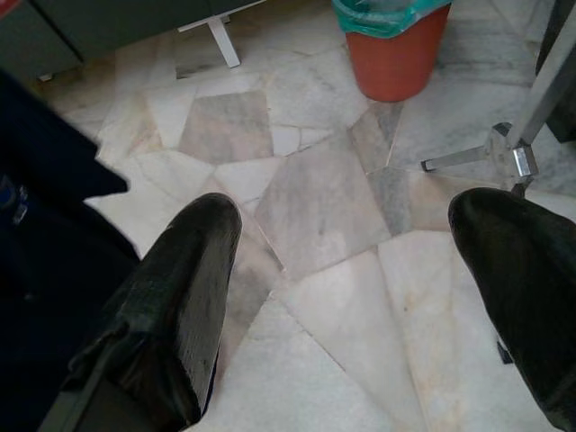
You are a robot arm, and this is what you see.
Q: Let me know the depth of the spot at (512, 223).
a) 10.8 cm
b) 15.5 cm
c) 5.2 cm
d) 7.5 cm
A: d) 7.5 cm
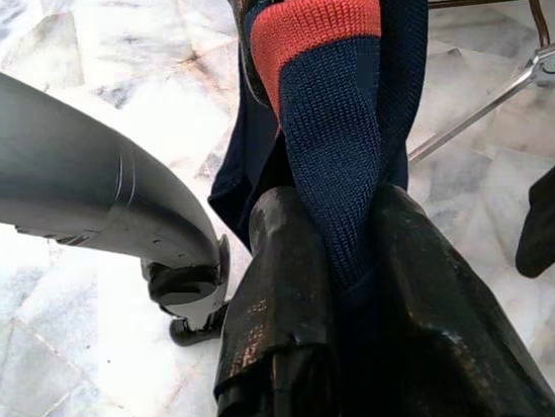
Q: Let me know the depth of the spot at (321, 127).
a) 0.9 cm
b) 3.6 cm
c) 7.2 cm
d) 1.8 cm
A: c) 7.2 cm
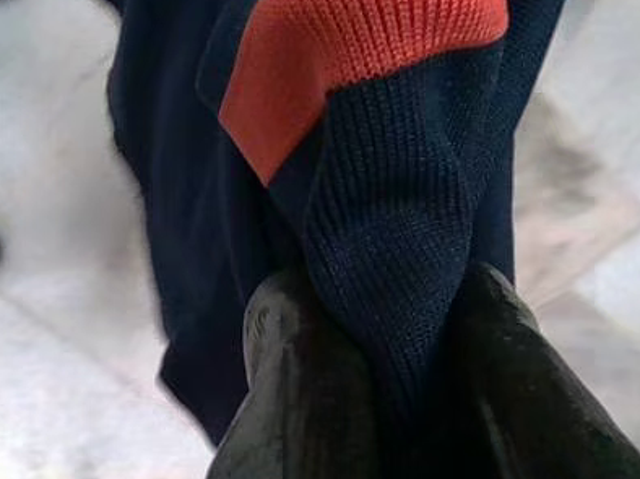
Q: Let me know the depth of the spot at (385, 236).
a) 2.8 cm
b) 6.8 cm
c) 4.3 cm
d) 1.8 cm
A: b) 6.8 cm
